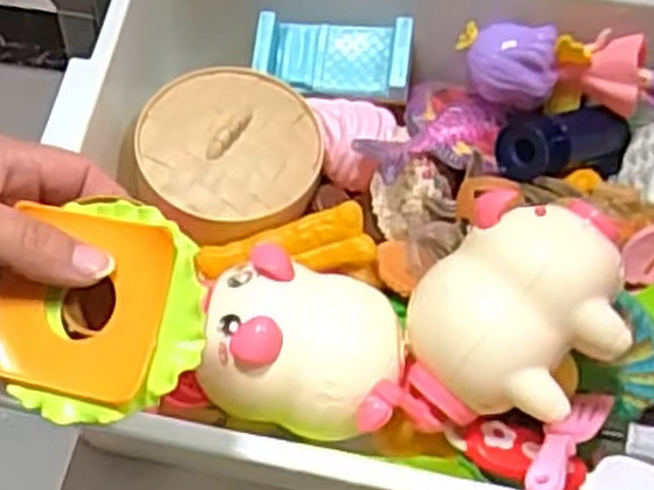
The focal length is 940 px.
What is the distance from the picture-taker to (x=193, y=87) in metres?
0.497

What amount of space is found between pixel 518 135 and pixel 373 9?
108 millimetres

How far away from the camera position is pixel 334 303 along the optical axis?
425mm

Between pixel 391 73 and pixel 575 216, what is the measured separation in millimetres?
146

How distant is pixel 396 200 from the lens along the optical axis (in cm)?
50.4

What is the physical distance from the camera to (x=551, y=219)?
415 mm

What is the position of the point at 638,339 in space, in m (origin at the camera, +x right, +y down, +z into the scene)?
(0.145, 0.044, 0.461)

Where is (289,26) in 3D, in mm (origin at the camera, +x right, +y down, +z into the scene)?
(-22, -125, 535)

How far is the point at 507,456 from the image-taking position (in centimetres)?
43.1

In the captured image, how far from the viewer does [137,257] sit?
0.321 meters

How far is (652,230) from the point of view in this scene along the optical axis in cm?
47.7

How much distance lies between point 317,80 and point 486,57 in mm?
92

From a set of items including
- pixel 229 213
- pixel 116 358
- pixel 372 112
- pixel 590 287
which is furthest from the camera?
pixel 372 112

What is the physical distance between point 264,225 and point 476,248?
0.110 meters

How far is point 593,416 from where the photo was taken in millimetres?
445

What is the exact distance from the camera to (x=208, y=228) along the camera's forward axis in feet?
1.522

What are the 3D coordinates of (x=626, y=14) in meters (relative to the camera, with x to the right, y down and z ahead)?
(0.155, -0.120, 0.507)

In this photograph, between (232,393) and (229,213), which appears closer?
(232,393)

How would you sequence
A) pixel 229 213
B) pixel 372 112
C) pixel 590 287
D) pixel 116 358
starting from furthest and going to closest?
pixel 372 112, pixel 229 213, pixel 590 287, pixel 116 358

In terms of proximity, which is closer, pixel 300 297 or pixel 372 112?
pixel 300 297

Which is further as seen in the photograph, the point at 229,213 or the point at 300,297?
the point at 229,213

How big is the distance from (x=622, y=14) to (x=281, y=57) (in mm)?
181

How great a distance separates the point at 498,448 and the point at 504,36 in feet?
0.703
